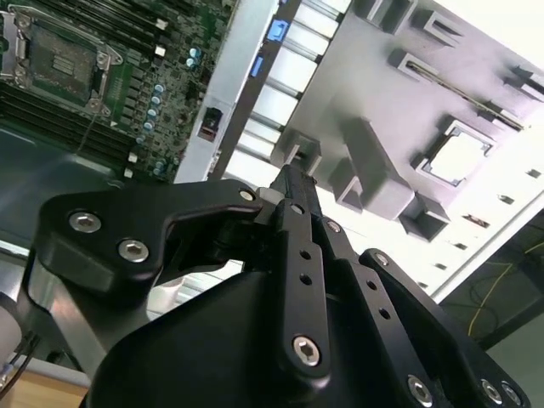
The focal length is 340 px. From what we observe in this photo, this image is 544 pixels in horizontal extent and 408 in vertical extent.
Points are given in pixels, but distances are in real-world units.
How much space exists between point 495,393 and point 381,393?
3.3cm

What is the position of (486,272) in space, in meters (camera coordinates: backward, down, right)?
(-1.542, 0.325, 1.000)

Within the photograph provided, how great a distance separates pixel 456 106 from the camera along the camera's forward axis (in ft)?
1.112

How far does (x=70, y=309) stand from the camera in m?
0.067

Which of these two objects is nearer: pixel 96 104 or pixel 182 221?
pixel 182 221

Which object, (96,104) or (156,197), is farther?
(96,104)

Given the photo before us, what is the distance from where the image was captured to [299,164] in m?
0.355

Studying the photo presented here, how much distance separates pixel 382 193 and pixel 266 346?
0.189 m

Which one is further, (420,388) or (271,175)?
(271,175)

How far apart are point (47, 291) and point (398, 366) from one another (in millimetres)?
76

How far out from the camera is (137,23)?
0.297m

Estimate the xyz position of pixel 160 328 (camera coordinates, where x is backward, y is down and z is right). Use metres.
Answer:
(-0.063, 0.024, -0.021)

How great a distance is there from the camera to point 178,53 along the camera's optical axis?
12.20 inches

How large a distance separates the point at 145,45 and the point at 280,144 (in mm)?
161

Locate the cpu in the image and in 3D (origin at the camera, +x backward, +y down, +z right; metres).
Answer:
(460, 158), at (-0.352, -0.046, 0.200)

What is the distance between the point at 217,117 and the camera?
0.188 meters

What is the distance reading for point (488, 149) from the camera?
34.7cm

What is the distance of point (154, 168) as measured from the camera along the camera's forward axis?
375mm
